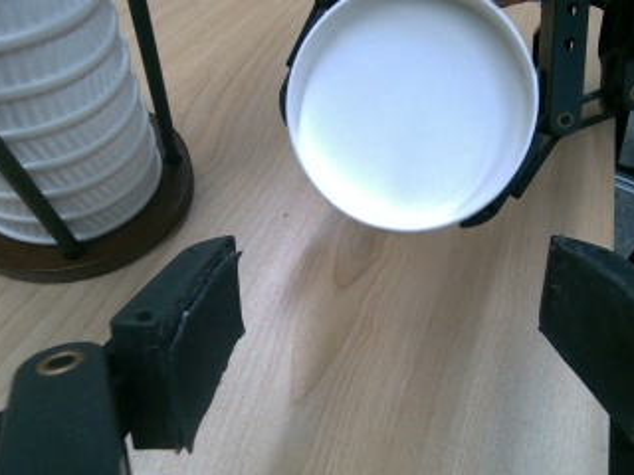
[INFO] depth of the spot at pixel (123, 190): 0.188 m
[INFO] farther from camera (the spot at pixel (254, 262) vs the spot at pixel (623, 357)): the spot at pixel (254, 262)
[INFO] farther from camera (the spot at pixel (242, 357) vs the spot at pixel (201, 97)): the spot at pixel (201, 97)
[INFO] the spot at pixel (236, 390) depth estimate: 0.174 m
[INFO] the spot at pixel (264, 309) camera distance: 0.194 m
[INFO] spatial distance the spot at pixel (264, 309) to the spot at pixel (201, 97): 0.148 m
